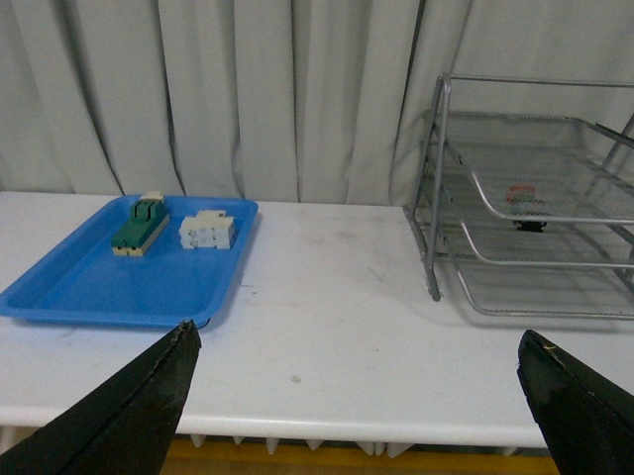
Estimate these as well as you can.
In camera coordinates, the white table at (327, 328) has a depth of nineteen inches.
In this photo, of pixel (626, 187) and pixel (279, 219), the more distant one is pixel (279, 219).
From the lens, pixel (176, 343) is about three inches away.
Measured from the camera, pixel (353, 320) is nineteen inches away.
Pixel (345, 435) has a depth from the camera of fourteen inches.
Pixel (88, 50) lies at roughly twenty-four inches from the camera.
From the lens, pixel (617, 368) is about seventeen inches away.
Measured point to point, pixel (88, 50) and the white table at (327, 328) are twenty-two inches apart.
